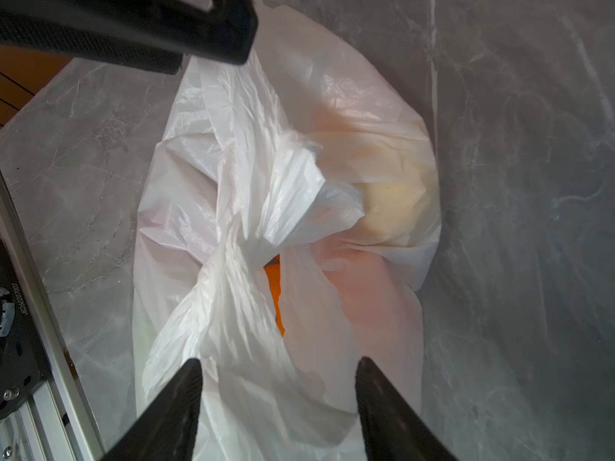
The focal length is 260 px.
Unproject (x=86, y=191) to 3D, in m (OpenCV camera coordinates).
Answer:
(-0.279, -0.046, 0.296)

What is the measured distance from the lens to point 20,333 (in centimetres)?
25.8

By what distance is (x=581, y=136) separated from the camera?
240 mm

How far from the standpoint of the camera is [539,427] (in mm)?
201

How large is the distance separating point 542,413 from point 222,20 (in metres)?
0.286

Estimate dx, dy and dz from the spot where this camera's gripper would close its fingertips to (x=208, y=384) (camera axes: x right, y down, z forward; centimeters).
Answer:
(-2.5, 0.6, 0.0)

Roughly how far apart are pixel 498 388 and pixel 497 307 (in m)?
0.053

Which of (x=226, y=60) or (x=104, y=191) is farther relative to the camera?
(x=104, y=191)

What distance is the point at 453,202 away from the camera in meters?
0.240

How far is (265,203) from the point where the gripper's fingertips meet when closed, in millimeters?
60

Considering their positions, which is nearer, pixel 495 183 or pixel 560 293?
pixel 560 293

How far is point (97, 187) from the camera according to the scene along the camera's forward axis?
0.295 meters

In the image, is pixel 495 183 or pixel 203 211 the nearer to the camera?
pixel 203 211

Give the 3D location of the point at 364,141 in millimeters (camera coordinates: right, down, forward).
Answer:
(35, -53, 167)

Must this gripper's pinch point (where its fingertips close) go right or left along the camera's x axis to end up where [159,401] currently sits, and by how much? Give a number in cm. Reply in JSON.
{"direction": "left", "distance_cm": 2.9}

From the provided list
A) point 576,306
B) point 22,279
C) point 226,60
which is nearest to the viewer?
point 226,60

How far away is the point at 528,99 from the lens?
9.91 inches

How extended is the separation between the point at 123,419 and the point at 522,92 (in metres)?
0.466

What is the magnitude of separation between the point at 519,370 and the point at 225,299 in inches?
8.92

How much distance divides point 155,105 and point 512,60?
0.389 m

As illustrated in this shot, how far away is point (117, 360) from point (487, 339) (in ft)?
1.090

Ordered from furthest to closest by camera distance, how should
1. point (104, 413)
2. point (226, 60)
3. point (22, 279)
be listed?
point (22, 279) → point (104, 413) → point (226, 60)

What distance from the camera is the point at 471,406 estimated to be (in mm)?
207

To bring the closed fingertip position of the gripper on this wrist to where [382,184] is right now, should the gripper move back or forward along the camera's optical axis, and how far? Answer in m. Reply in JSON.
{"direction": "forward", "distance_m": 0.073}

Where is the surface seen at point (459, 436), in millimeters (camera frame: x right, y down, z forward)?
(108, 139, 204)

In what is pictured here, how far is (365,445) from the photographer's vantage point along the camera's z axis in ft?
0.288

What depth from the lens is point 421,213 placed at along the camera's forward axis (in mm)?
174
